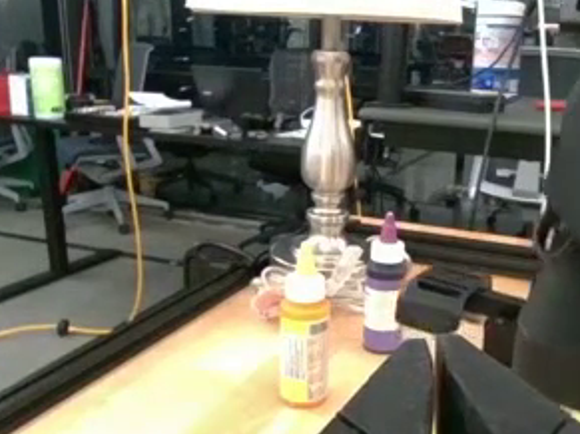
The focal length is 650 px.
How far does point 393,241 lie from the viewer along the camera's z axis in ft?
1.748

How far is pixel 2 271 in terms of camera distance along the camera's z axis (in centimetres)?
263.3

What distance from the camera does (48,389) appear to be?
0.464 metres

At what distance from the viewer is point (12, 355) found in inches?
78.81

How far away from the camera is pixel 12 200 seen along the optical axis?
335.5 centimetres

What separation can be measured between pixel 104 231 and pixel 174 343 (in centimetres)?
261.2

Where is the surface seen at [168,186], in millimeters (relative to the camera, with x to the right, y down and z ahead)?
(-550, -138, 3103)

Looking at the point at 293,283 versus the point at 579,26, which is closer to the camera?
the point at 579,26

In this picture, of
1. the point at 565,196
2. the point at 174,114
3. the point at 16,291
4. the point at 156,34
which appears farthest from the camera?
the point at 156,34

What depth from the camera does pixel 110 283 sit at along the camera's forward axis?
8.278 ft

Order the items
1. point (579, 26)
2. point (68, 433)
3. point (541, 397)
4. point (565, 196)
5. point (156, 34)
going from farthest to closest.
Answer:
point (156, 34) > point (68, 433) > point (579, 26) > point (565, 196) > point (541, 397)

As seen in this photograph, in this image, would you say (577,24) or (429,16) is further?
(429,16)

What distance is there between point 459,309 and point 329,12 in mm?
394

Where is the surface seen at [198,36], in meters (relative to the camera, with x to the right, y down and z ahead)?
(-0.366, -0.741, 2.786)

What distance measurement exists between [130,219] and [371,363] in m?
2.724

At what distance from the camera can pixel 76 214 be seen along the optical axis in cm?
326.9

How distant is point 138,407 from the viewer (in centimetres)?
46.9

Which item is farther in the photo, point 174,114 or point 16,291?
point 16,291

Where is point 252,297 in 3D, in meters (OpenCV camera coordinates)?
(-0.037, 0.085, 0.679)

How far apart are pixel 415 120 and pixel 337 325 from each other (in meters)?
0.618

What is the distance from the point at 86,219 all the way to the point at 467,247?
2706 mm

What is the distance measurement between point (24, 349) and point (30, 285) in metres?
0.471

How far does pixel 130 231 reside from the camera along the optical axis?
3054 millimetres
